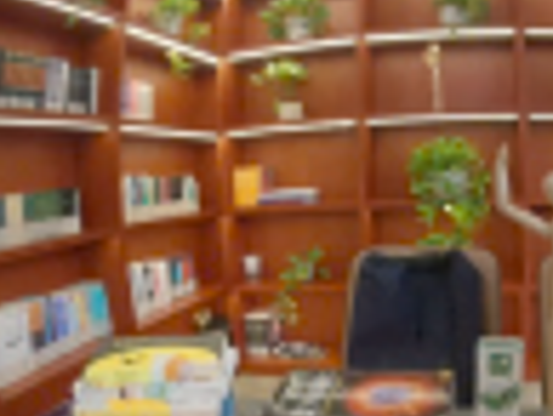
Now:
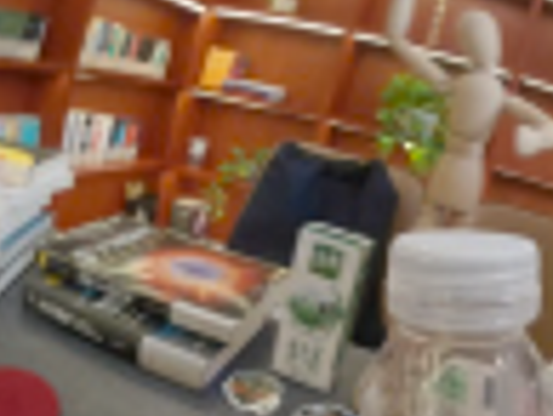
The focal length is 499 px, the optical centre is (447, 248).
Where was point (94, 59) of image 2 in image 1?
[134, 214]
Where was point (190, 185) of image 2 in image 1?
[255, 299]
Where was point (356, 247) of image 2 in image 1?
[516, 348]
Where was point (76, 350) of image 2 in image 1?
out of view
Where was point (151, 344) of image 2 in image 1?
out of view
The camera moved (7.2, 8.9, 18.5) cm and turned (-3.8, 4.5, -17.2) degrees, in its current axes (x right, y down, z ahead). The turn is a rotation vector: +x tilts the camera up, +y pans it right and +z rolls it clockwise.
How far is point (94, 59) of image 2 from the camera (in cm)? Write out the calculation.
In image 1: (134, 214)
Lens distortion: too large to triangulate
Depth ≈ 155.5 cm
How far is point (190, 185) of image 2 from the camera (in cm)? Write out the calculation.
In image 1: (255, 299)
Lens distortion: too large to triangulate
Depth ≈ 244.2 cm
